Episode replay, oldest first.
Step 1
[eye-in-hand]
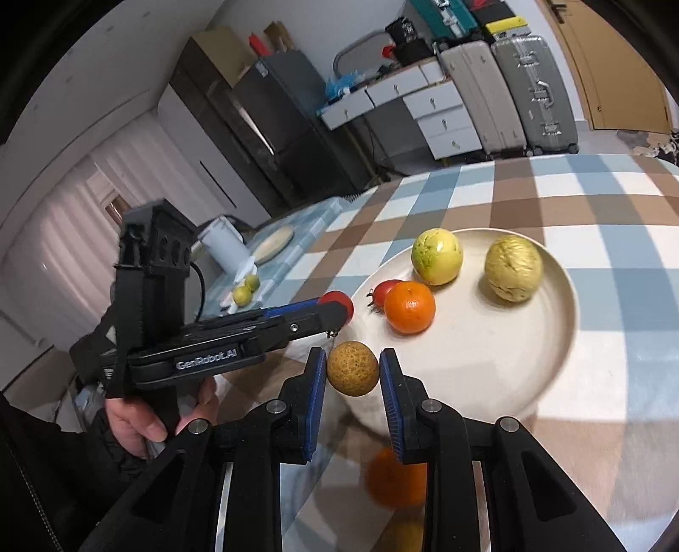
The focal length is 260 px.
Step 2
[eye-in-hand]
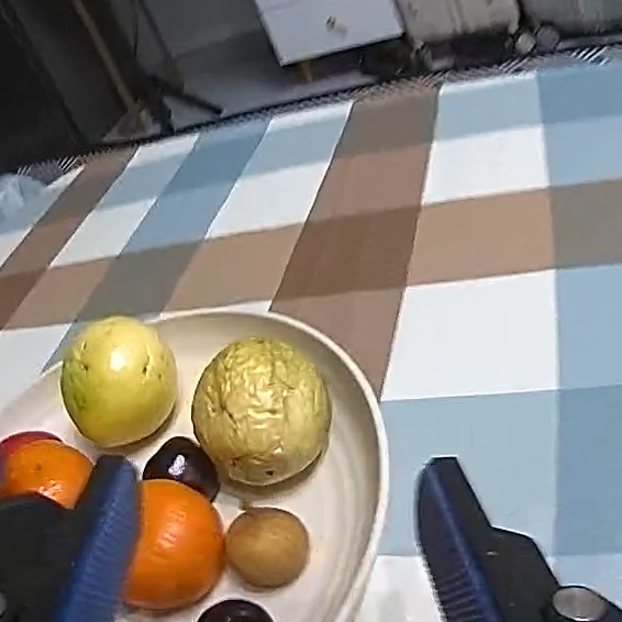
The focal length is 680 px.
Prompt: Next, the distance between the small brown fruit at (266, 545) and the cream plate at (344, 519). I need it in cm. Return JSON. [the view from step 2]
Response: {"answer_cm": 2.9}

